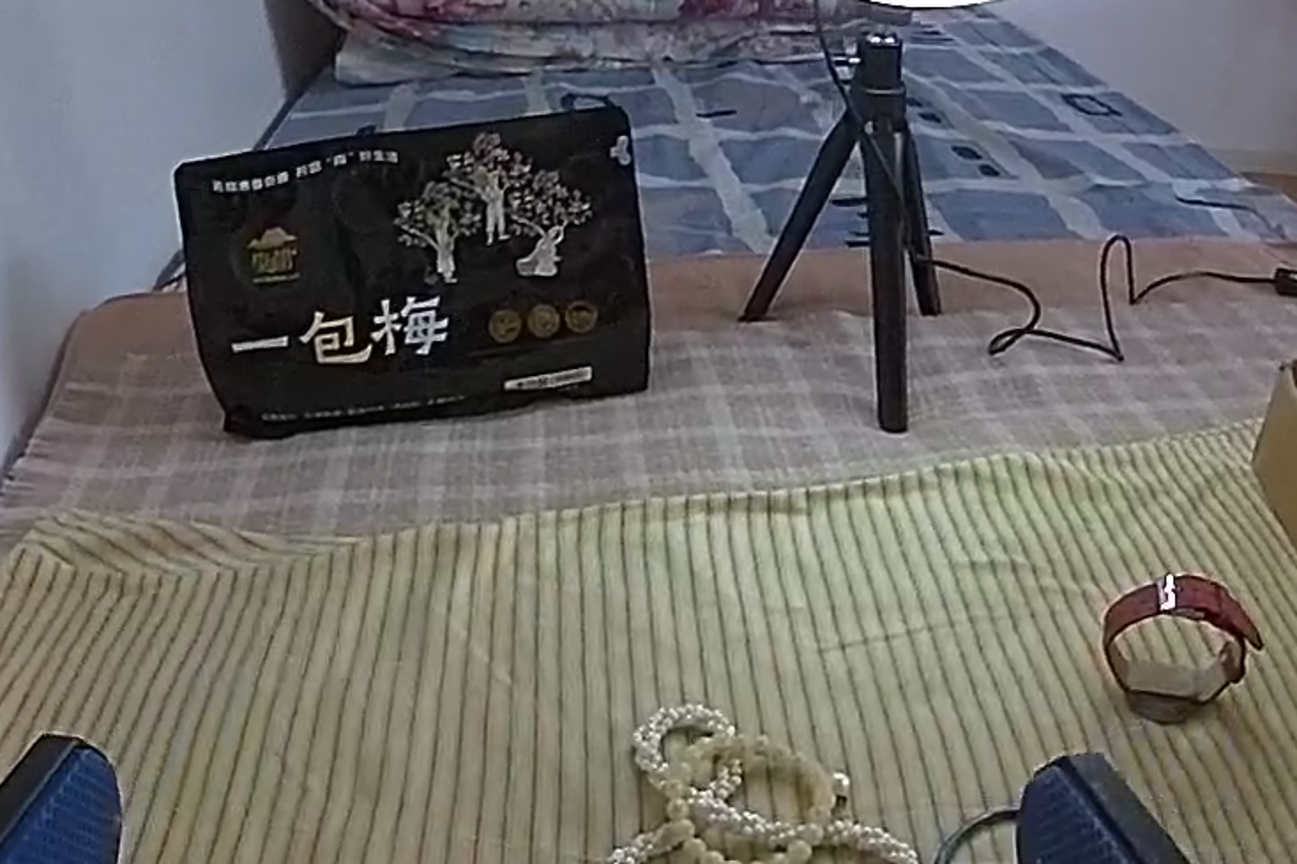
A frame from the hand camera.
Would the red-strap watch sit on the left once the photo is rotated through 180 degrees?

Yes

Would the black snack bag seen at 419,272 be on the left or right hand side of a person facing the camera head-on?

Right

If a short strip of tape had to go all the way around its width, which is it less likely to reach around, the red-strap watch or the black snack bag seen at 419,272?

The black snack bag

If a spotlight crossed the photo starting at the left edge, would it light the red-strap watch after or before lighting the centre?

After

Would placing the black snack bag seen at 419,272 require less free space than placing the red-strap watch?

No

